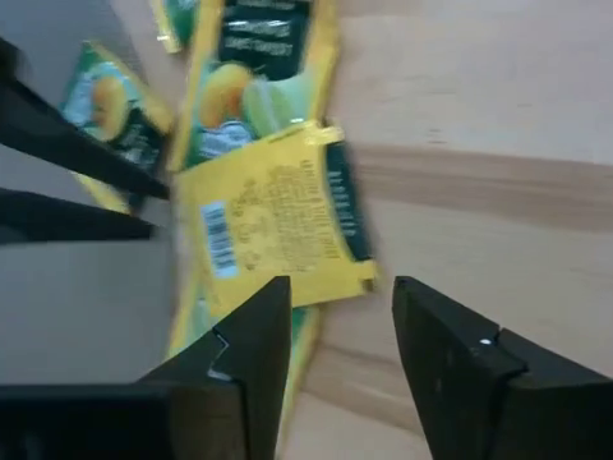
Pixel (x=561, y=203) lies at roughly 11.8 centimeters from the camera.
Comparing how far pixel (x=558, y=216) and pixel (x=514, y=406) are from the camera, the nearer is pixel (x=514, y=406).
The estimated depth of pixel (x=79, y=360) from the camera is 23.0 centimeters.
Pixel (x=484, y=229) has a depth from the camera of 12.9 centimeters.
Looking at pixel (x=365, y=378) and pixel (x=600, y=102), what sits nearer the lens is pixel (x=600, y=102).
